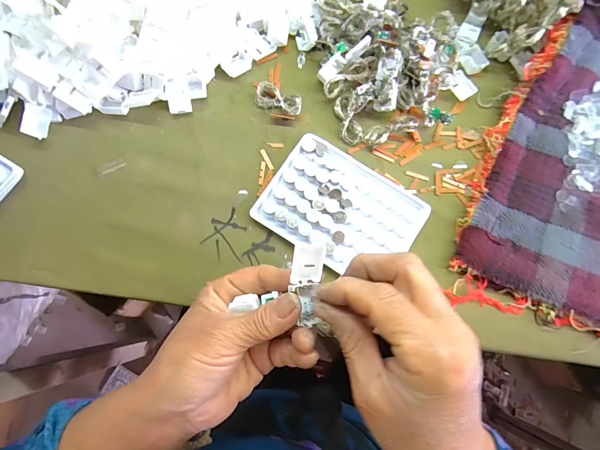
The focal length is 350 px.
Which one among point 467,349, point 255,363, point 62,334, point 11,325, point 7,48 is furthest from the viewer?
point 62,334

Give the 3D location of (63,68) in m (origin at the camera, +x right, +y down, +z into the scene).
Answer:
(-0.193, -0.128, 0.284)

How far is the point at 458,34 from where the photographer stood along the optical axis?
0.35 meters

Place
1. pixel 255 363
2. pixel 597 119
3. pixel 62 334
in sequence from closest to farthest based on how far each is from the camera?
pixel 255 363 → pixel 597 119 → pixel 62 334

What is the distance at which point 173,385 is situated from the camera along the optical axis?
0.21m

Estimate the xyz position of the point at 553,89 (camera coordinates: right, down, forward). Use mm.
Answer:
(229, -122, 314)

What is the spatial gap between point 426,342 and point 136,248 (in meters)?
0.24

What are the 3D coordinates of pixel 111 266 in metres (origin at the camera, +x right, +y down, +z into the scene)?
(-0.154, 0.034, 0.284)

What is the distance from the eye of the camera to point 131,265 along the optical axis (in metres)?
0.29

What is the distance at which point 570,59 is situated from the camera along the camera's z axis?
0.31 meters

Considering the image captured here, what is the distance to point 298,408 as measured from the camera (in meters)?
0.36

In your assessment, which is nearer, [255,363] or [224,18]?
[255,363]

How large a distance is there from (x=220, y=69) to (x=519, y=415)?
3.907 ft

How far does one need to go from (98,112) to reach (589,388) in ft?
3.89

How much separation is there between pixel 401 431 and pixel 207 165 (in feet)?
0.80

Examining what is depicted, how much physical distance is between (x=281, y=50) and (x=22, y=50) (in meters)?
0.22

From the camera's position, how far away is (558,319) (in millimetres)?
292

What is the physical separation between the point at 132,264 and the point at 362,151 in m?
0.22

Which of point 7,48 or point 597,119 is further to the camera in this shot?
point 597,119

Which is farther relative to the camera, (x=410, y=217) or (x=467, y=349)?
(x=410, y=217)

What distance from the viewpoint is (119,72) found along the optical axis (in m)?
0.30

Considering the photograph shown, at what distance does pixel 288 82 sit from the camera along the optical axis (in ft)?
1.09

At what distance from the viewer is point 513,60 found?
0.34 meters
